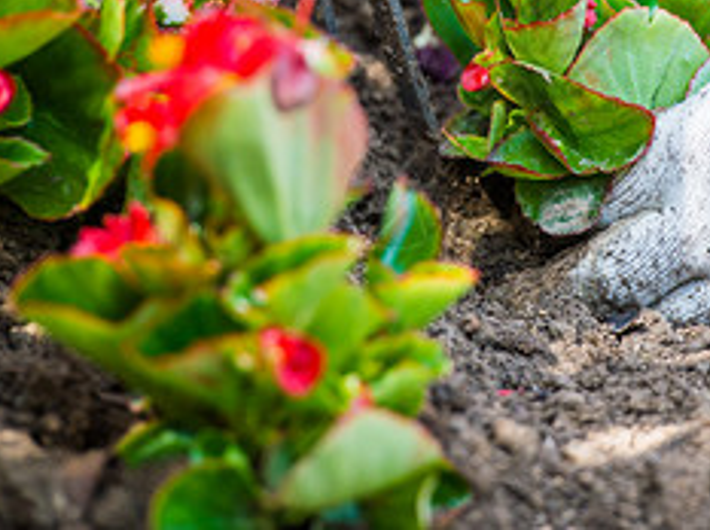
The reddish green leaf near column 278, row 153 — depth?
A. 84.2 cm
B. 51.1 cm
B. 51.1 cm
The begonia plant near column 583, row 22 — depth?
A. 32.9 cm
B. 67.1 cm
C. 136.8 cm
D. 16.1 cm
B. 67.1 cm
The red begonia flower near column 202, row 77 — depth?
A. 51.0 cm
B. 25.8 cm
A. 51.0 cm
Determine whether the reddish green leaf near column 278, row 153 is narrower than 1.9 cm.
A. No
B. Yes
A. No
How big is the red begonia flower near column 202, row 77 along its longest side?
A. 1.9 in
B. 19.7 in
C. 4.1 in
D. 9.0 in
A. 1.9 in
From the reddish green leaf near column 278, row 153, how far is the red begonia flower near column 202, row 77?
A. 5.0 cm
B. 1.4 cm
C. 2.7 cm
C. 2.7 cm
